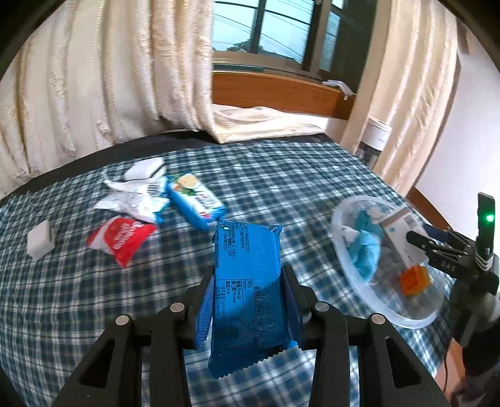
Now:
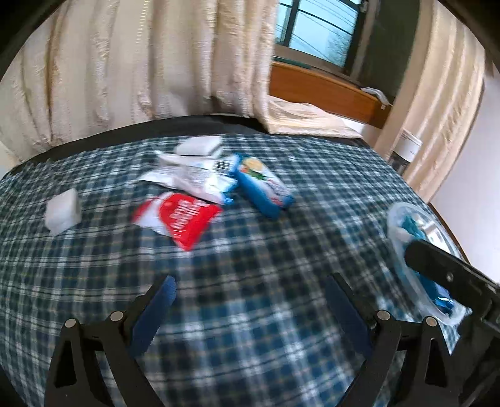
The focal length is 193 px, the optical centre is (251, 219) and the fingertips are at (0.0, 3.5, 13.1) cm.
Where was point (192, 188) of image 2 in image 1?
[131, 212]
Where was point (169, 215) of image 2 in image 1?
[114, 237]
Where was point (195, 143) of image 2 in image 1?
[140, 167]
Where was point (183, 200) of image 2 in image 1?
[124, 223]
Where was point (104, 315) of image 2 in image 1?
[71, 323]
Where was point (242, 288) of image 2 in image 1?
[170, 297]
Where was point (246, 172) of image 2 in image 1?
[178, 190]
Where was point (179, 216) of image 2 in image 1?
[120, 238]
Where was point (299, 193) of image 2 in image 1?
[237, 202]
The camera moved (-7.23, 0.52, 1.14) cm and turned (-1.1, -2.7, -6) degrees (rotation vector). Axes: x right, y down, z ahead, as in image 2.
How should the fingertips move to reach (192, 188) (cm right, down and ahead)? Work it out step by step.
Same point in image 1: (131, 212)
Lens distortion: too large to triangulate
Depth by eye ≈ 20.1 cm
Right of the camera ≈ -6.5 cm
Down from the camera ≈ -3.4 cm
Offset = (right, down, depth) - fingertips = (-6.5, -3.4, 20.1) - (0.0, 3.5, 13.1) = (-6.5, -6.9, 7.0) cm
If I closed now, would that point be between the fingertips? no
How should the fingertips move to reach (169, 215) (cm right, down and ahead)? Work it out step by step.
Same point in image 1: (114, 237)
Lens distortion: too large to triangulate
Depth by eye ≈ 17.5 cm
Right of the camera ≈ -7.9 cm
Down from the camera ≈ -0.4 cm
Offset = (right, down, depth) - fingertips = (-7.9, -0.4, 17.5) - (0.0, 3.5, 13.1) = (-7.9, -3.9, 4.4) cm
If I closed now, would that point be between the fingertips? no
